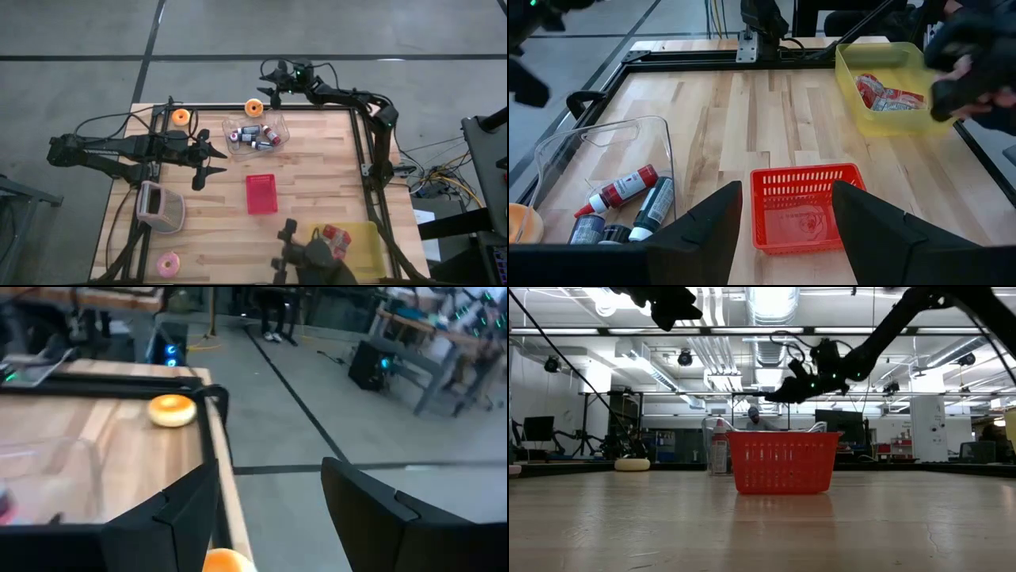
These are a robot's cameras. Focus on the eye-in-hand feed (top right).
Input: From the camera's point of view, which is nearer: the bottles at pixel (629, 185) or the spot at pixel (990, 74)?
Output: The spot at pixel (990, 74).
Input: From the camera's point of view, which is nearer: the packets at pixel (889, 94) or the spot at pixel (762, 215)?
Output: The spot at pixel (762, 215).
Input: From the camera's point of view, which is nearer: the spot at pixel (699, 45) or the spot at pixel (551, 211)?
Output: The spot at pixel (551, 211).
